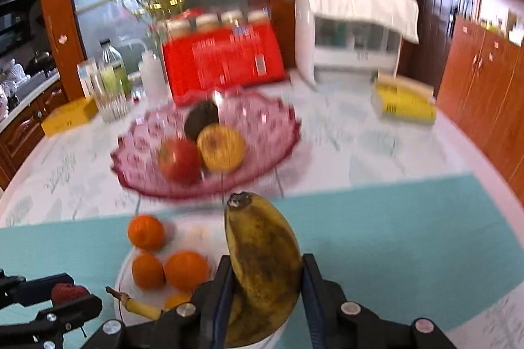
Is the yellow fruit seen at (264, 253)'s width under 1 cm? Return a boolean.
False

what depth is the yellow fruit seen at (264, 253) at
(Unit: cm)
Estimated at 10.2 cm.

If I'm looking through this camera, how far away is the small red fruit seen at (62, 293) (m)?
About 0.122 m.

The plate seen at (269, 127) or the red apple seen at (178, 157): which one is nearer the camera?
The red apple.

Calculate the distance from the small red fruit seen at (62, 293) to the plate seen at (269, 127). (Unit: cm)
35.1 cm or so.

